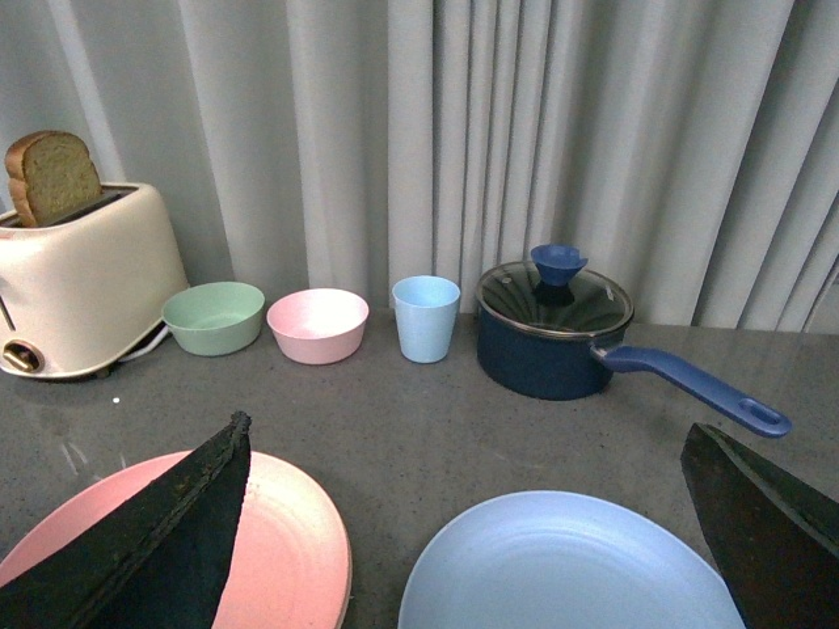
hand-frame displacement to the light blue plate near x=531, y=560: right: 0.072 metres, down: 0.268 metres, forward: 0.163 metres
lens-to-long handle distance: 0.422 metres
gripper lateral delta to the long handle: right: 0.237 metres
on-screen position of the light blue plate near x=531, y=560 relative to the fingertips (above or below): below
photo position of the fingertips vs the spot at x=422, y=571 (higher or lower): higher
